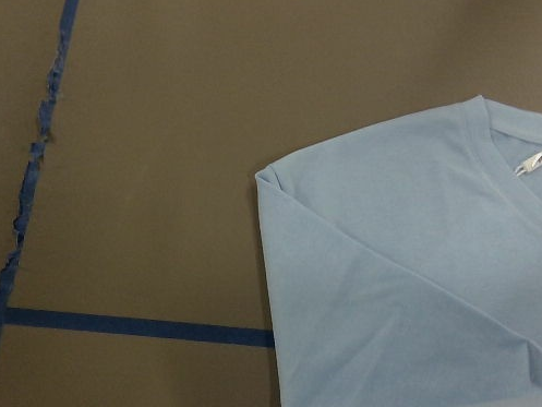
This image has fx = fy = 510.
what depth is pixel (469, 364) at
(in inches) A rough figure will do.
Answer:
12 inches
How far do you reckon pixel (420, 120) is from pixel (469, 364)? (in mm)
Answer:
166 millimetres
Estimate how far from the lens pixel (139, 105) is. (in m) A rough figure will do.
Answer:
0.35 metres
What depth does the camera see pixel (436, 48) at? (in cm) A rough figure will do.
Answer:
39 centimetres
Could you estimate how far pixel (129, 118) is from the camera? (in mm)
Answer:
350 millimetres
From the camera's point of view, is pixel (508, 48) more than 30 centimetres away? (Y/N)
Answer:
Y
